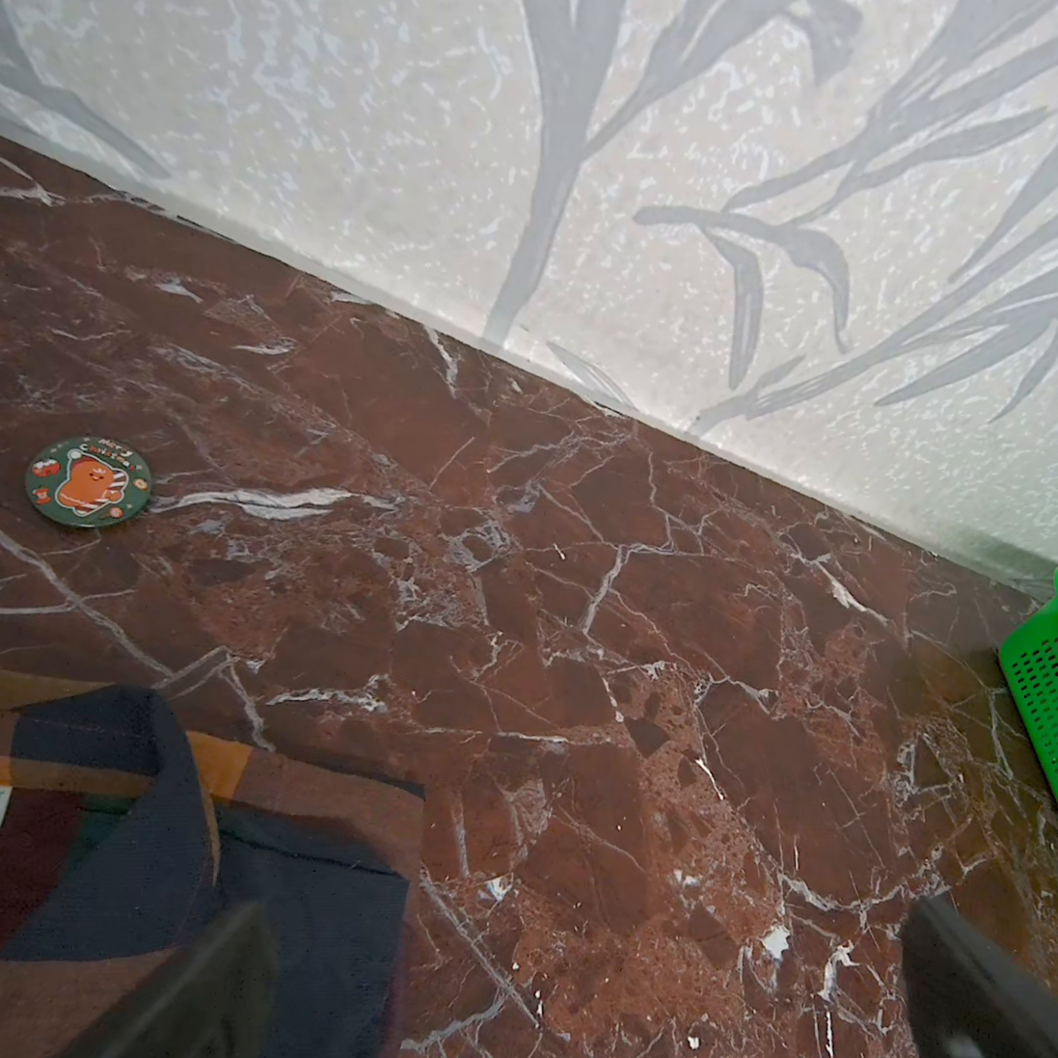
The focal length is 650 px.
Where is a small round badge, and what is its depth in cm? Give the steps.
Position in the image: (85, 477)
Edge pixels: (89, 437), (89, 527)
Span in the image = 527 - 437 = 90 px
Actual span: about 4.6 cm
Depth = focal length * actual span / span in the image = 650 * 4.6 / 90 = 33.2 cm
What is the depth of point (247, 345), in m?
0.405
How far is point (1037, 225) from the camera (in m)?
0.472
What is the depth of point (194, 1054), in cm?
7.8
